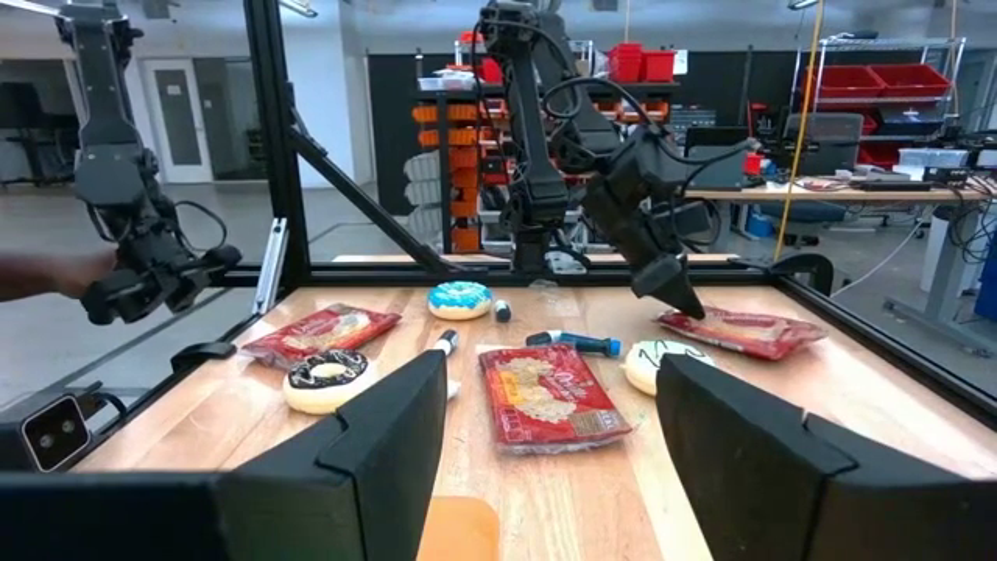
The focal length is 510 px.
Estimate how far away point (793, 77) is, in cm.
447.6
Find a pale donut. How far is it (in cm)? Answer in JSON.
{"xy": [642, 363], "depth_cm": 46.7}
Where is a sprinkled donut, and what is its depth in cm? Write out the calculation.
Location: (327, 381)
Edge pixels: (291, 405), (362, 354)
Size in the image = √((362 − 291)² + (405 − 354)²) = 87 px
Physical size ≈ 7.7 cm
Distance from the camera = focal length × physical size ÷ size in the image = 510 × 7.7 ÷ 87 = 45.1 cm
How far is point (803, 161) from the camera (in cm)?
274.7
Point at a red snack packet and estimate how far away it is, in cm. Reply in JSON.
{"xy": [555, 415], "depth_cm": 40.7}
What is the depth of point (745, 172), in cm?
221.7
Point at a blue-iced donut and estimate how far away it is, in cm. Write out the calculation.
Location: (458, 298)
Edge pixels: (429, 300), (491, 300)
Size in the image = 491 − 429 = 62 px
Physical size ≈ 7.9 cm
Distance from the camera = focal length × physical size ÷ size in the image = 510 × 7.9 ÷ 62 = 65.0 cm
